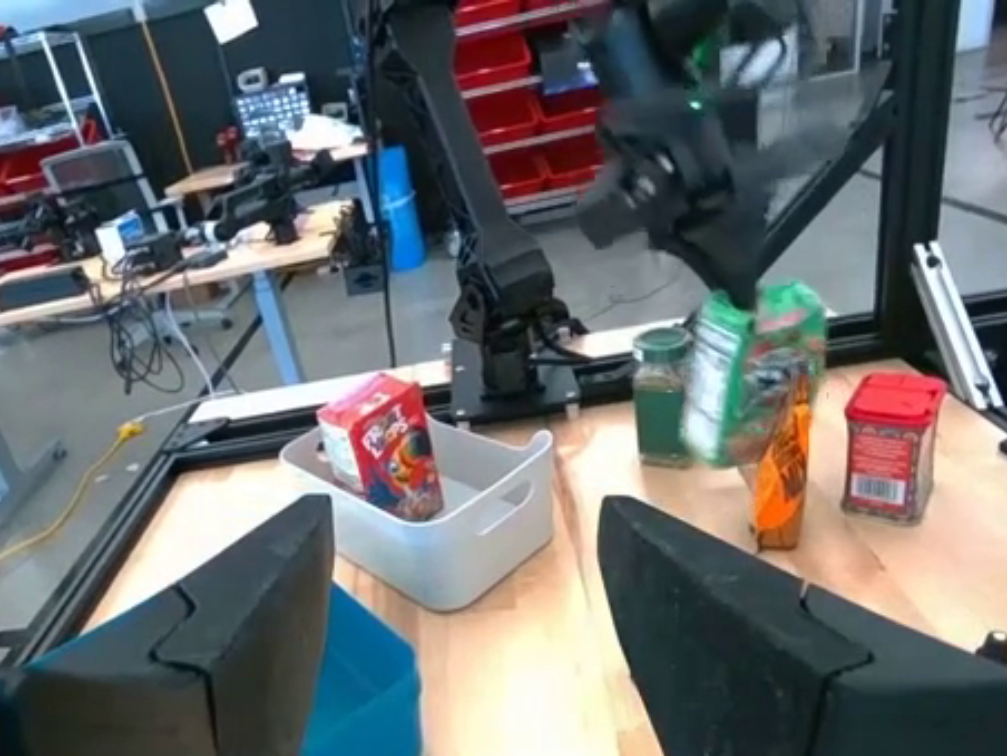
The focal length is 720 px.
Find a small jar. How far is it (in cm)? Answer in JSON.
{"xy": [662, 344], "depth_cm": 55.7}
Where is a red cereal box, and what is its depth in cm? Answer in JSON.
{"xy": [370, 420], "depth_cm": 52.5}
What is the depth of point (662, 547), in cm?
8.5
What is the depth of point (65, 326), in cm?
494.7
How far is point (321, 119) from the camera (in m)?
3.44
